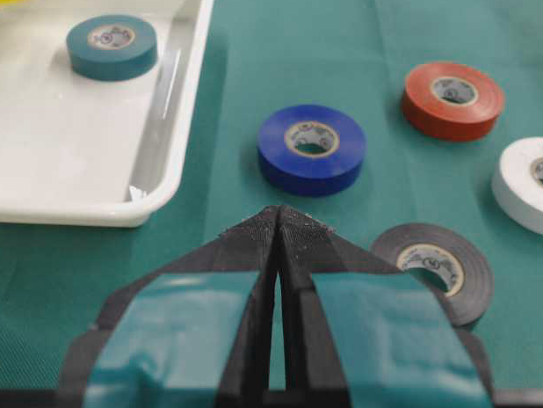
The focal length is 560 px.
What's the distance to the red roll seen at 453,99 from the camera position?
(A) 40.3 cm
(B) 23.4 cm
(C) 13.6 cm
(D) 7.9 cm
(A) 40.3 cm
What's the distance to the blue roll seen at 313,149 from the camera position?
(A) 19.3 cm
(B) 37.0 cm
(B) 37.0 cm
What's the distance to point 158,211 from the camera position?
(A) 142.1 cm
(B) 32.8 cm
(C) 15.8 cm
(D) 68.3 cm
(B) 32.8 cm
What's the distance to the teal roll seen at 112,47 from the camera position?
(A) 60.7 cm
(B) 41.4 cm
(B) 41.4 cm
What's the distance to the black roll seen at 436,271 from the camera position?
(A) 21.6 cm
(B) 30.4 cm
(B) 30.4 cm
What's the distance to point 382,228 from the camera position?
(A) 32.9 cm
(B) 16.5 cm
(A) 32.9 cm
